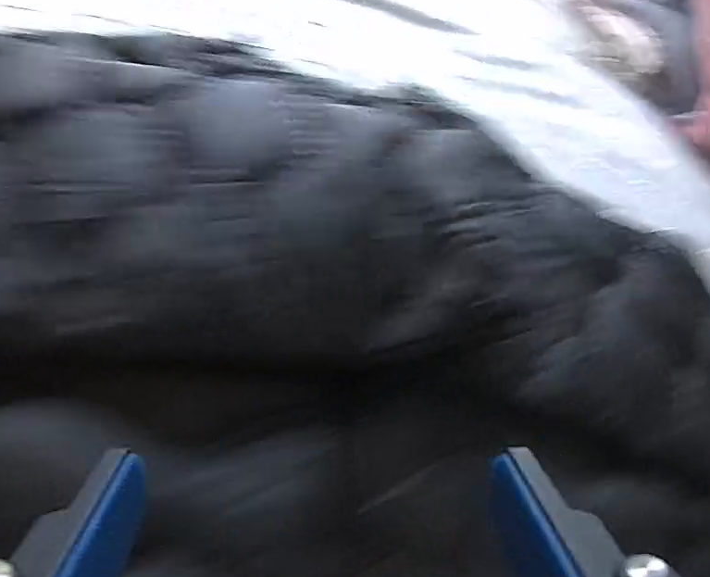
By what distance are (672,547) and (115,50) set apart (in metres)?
0.42

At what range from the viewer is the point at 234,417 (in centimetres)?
19.8

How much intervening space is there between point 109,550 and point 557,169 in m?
0.50

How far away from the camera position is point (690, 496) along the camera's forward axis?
25.1cm

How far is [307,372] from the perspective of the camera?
0.22m

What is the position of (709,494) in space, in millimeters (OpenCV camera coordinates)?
(199, 110, 257)

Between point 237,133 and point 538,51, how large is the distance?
0.61 metres

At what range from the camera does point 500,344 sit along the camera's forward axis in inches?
9.82

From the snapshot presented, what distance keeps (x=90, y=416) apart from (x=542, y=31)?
0.85 meters

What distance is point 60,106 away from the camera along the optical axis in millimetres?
228

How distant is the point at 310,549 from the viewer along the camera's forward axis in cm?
18.3

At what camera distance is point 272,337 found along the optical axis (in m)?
0.21

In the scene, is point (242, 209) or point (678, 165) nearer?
point (242, 209)

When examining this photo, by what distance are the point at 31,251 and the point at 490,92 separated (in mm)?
486

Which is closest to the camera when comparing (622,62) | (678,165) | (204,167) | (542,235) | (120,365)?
(120,365)

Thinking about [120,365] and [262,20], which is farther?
[262,20]

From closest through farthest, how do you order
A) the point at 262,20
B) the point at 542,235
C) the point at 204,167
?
the point at 204,167 → the point at 542,235 → the point at 262,20

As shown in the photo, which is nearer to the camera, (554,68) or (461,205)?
(461,205)

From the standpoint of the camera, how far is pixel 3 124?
210mm

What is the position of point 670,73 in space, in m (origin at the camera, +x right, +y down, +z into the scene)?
(0.514, -0.349, 0.773)

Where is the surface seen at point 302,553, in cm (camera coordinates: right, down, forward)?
(-1.7, 9.1, 18.1)

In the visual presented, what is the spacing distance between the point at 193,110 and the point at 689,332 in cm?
31.9

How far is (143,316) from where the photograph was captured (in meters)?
0.19
